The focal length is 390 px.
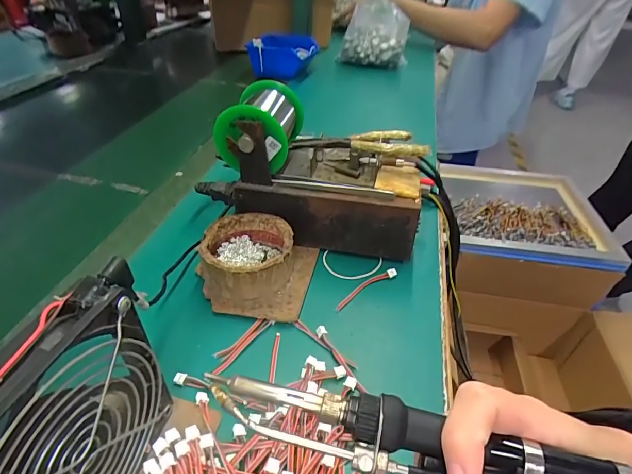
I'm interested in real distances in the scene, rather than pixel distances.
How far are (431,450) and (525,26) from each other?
4.776 ft

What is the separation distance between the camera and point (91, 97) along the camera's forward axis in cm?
105.9

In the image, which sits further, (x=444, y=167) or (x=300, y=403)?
(x=444, y=167)

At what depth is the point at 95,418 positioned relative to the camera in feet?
0.625

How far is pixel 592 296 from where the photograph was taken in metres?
1.006

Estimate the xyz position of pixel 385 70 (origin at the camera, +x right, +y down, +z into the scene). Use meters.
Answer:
(0.246, -0.592, 1.380)

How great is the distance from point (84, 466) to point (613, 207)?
1824 mm

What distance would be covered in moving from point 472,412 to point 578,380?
1090 mm

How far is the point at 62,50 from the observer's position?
3.173 ft

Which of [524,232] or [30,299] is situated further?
[524,232]

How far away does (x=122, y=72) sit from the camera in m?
0.995

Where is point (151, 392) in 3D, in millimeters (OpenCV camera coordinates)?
(-99, 93, 234)

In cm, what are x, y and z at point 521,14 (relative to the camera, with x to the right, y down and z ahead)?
(63.7, -68.9, 120.3)

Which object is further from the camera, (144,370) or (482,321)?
(482,321)

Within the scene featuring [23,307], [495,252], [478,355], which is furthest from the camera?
[478,355]

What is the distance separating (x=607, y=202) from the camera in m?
1.501

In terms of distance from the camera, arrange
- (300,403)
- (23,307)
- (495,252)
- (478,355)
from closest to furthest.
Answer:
1. (300,403)
2. (23,307)
3. (495,252)
4. (478,355)

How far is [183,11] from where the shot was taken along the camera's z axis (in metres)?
1.221

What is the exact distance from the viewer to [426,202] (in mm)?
478

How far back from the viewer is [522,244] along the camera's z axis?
1.012 meters

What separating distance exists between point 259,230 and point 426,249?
0.183 m

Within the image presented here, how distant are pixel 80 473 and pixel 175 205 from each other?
31.2 centimetres

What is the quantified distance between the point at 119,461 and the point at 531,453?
0.208 m
